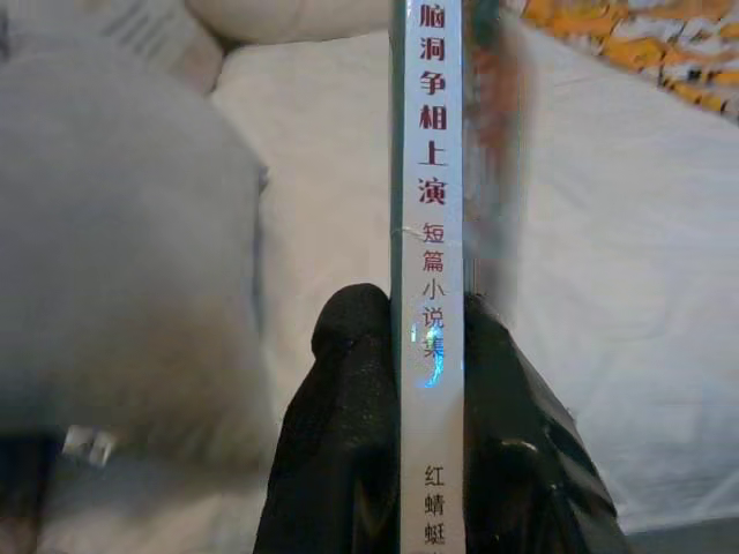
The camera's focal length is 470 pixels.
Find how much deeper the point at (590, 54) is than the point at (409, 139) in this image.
749 mm
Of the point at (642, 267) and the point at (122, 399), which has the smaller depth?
the point at (122, 399)
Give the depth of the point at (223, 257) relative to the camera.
344 mm
